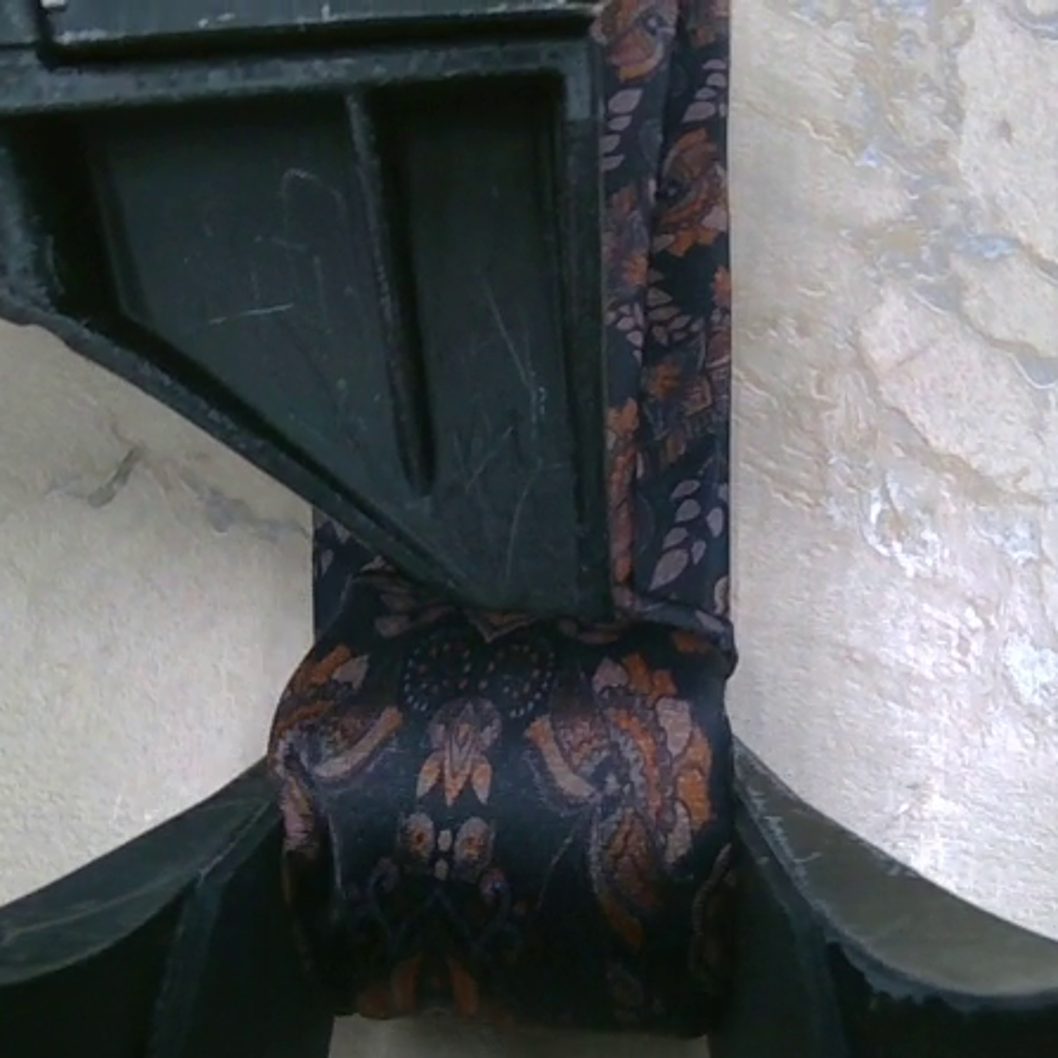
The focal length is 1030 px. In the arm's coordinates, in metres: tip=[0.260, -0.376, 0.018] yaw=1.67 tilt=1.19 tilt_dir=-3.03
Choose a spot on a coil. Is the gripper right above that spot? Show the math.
Coil: at (493, 758)
Going straight down, the gripper lands at: (523, 740)
Gap right in the picture: about -0.001 m
Gap up in the picture: about -0.008 m
Picture right, in the arm's axes = (cos(yaw), sin(yaw)) = (cos(1.67), sin(1.67)) = (-0.099, 0.995)
Picture up, in the arm's axes = (-sin(yaw), cos(yaw)) = (-0.995, -0.099)
Move = gap right * picture right + gap up * picture up = -0.001 * (-0.099, 0.995) + (-0.008) * (-0.995, -0.099) = (0.008, 0.000) m
Goal = tip + move = (0.260, -0.376) + (0.008, 0.000) = (0.268, -0.376) m
Distance to move = sqrt(0.008^2 + 0.000^2) = 0.008 m
Lined up (within 0.02 m)? 0.008 < 0.02, so yes
